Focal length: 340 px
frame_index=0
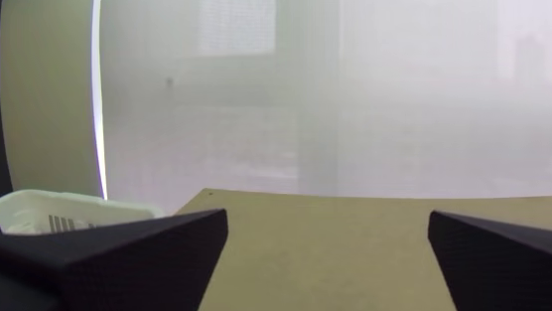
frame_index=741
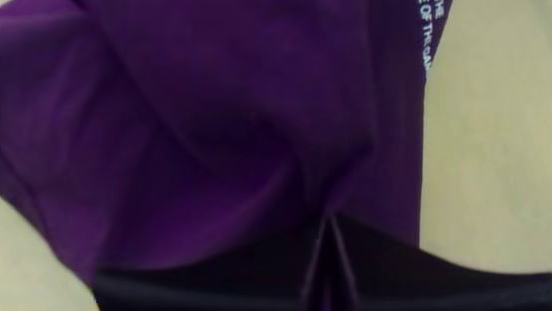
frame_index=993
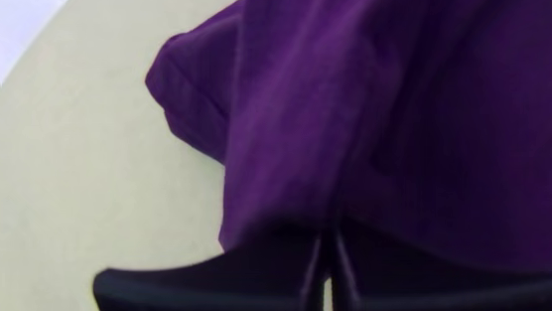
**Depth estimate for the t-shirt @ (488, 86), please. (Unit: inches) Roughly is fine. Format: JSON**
{"answer_in": 6}

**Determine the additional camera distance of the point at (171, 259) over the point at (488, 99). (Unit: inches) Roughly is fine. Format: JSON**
{"answer_in": 3}

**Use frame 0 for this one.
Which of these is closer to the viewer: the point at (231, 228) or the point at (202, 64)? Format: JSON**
{"answer": "point at (231, 228)"}

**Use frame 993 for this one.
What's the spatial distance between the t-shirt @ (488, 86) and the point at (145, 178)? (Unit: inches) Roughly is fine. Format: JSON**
{"answer_in": 9}

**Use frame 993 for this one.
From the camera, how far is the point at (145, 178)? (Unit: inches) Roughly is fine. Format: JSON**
{"answer_in": 9}

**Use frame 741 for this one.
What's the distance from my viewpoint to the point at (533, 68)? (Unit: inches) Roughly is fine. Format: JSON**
{"answer_in": 12}

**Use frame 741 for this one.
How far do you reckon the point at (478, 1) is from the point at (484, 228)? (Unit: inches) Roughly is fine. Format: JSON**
{"answer_in": 9}

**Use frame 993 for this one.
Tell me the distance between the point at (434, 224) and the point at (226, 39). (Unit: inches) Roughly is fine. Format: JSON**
{"answer_in": 5}

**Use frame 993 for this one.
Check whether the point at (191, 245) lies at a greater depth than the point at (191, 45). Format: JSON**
{"answer": true}

